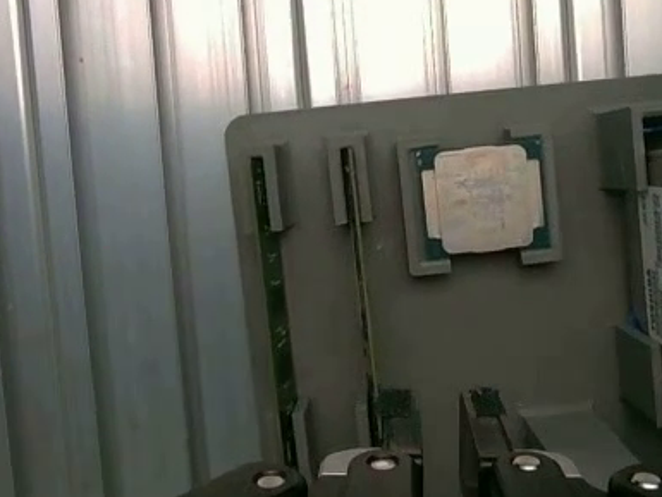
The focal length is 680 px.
1. I'm wondering how far the point at 568,343 is from the grey holder at 568,331.
5 mm
2. What depth does the camera see the grey holder at 568,331 at?
(a) 293 mm
(b) 187 mm
(a)
3. distance from the point at 195,478 to the point at 325,219?
(a) 132 mm
(b) 237 mm
(a)
4. Quick one: depth of the point at 420,73?
(a) 1502 mm
(b) 293 mm
(c) 505 mm
(d) 871 mm
(b)
5. What distance is the point at 195,478 from the camera at?
(a) 610 mm
(b) 318 mm
(c) 165 mm
(d) 1173 mm
(b)
6. Distance from camera: which is greater, the point at 643,394 or the point at 140,305?
(a) the point at 643,394
(b) the point at 140,305
(b)
7. What's the depth to the point at 152,214?
(a) 308 mm
(b) 159 mm
(a)
8. What is the distance between the camera and the point at 568,343?
(a) 165 mm
(b) 293 mm
(c) 520 mm
(d) 923 mm
(b)
